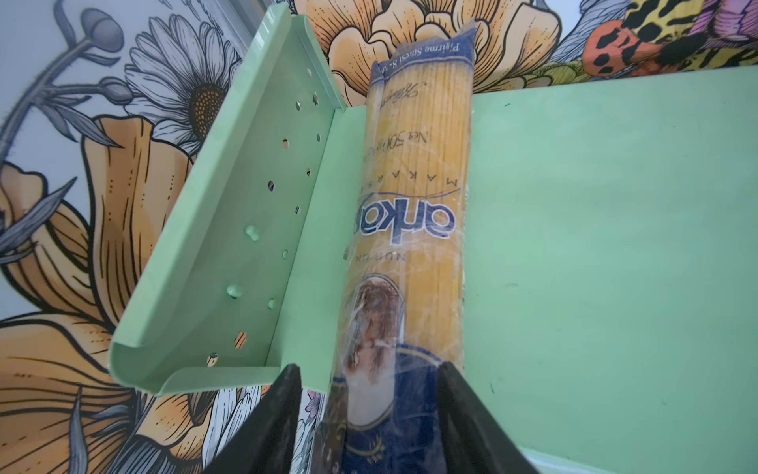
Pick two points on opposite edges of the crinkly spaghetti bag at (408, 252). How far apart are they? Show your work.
Physical size: about 5.7 cm
Endpoints: (351, 244), (462, 260)
Size in pixels = sqrt((462 - 351)^2 + (260 - 244)^2) = 112 px
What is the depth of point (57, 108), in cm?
14.3
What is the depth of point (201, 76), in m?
0.22
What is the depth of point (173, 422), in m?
0.21
